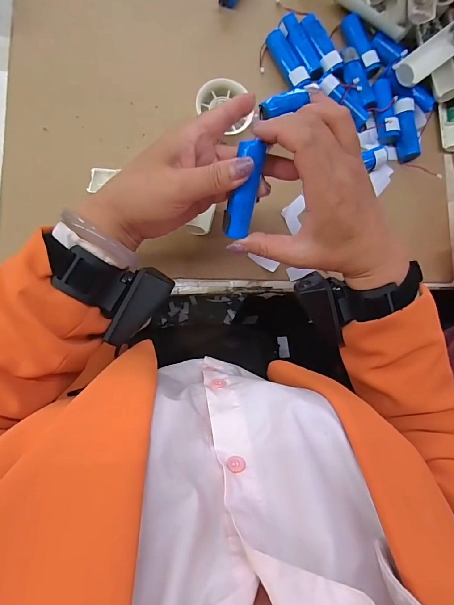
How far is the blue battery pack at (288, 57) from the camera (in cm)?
40.7
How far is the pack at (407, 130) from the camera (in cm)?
42.0
